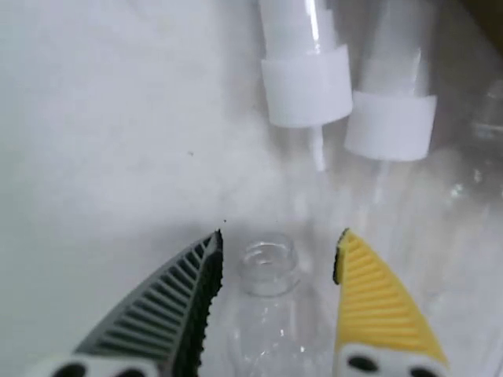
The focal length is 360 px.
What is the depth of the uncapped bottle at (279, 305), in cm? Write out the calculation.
True span ≈ 4.2 cm
Opposite edges: (233, 305), (321, 305)
Span in the image = 321 − 233 = 88 px
Depth = focal length × true span ÷ span in the image = 360 × 4.2 ÷ 88 = 17.2 cm
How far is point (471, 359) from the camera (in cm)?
17.7
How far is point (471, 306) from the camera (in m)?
0.165
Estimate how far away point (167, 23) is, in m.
0.110
